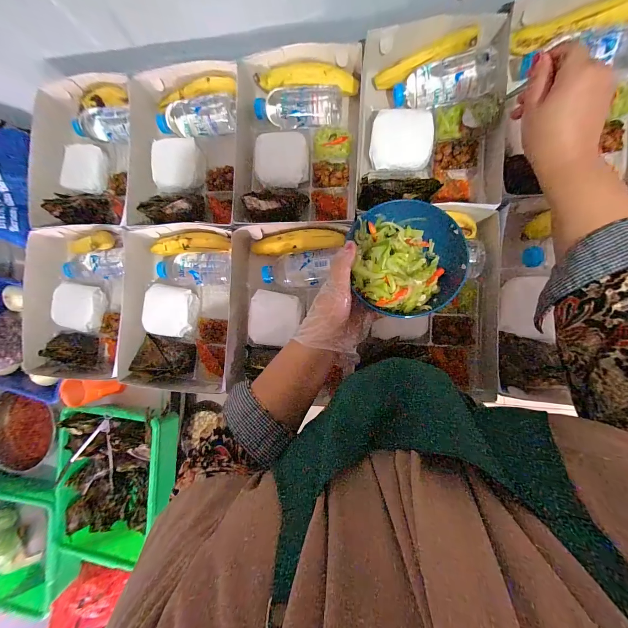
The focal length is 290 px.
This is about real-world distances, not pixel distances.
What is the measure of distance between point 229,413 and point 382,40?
23.69 inches

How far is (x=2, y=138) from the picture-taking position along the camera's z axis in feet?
2.200

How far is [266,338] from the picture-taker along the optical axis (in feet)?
1.611

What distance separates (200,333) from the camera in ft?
1.722

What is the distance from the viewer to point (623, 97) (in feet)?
1.360

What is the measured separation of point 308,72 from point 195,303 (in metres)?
0.443

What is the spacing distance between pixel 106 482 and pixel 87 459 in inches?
3.22

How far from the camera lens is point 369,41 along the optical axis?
0.456 meters

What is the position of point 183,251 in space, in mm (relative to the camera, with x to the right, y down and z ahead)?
(-237, -114, 519)

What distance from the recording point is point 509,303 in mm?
443

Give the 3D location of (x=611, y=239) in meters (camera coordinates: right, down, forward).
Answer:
(0.283, -0.071, 0.272)

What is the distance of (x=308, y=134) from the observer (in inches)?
20.34

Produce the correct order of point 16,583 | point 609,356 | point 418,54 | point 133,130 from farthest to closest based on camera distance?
1. point 16,583
2. point 133,130
3. point 418,54
4. point 609,356

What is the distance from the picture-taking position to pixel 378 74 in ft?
1.580

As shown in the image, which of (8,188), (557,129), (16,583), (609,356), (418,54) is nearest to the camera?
(609,356)

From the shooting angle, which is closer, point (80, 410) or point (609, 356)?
point (609, 356)

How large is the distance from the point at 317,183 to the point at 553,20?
404mm

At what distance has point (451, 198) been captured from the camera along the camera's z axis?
0.462 metres

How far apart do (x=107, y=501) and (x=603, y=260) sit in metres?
1.122

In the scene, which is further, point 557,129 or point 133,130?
point 133,130

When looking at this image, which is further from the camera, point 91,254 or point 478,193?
point 91,254

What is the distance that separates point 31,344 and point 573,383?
2.744ft

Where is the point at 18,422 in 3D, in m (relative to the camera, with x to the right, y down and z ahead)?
(-0.927, 0.340, 0.897)
